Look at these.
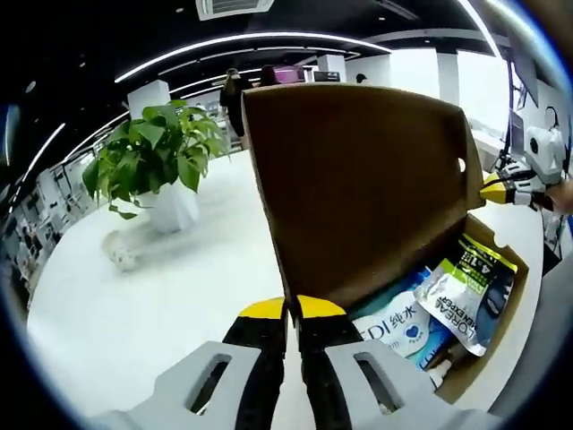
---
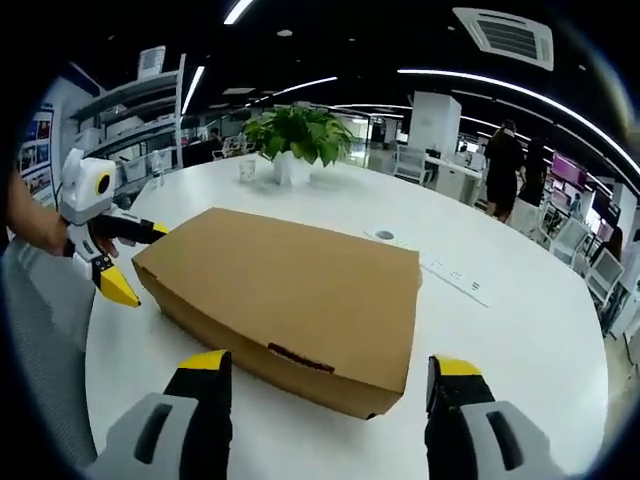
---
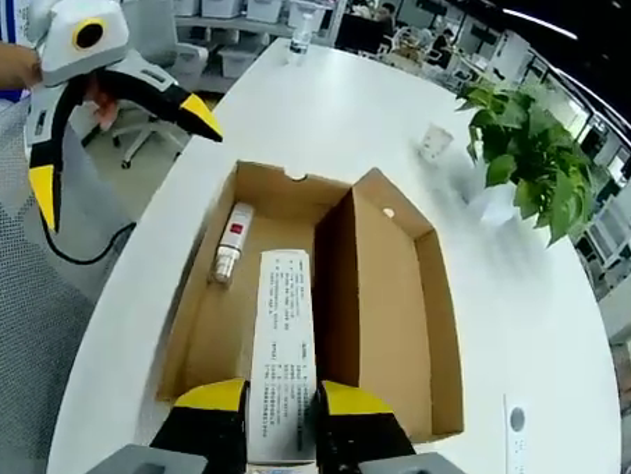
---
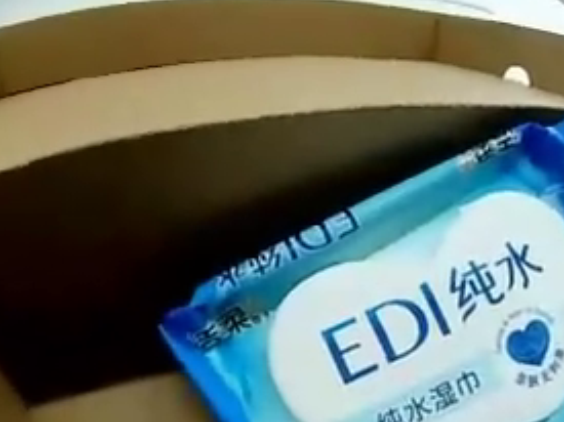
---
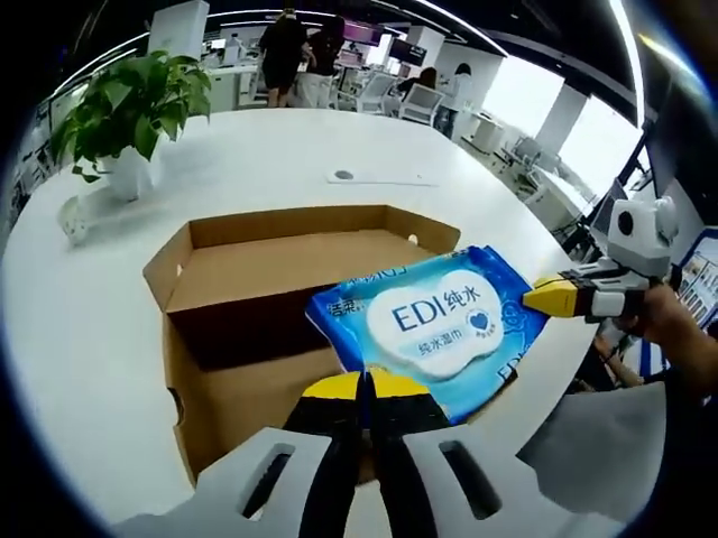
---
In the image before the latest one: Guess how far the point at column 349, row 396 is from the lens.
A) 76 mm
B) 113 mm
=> B
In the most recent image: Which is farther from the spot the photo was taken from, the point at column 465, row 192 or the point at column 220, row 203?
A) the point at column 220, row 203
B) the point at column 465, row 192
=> B
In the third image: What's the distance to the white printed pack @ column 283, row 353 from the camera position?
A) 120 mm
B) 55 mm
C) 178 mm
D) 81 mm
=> A
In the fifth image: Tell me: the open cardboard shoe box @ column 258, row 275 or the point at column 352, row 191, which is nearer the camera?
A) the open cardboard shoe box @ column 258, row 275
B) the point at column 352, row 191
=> A
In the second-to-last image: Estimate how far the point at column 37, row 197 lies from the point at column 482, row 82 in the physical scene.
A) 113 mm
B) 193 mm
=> B
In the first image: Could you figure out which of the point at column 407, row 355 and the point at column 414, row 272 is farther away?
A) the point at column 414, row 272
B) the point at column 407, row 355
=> A
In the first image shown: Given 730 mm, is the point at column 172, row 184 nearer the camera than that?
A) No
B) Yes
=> B
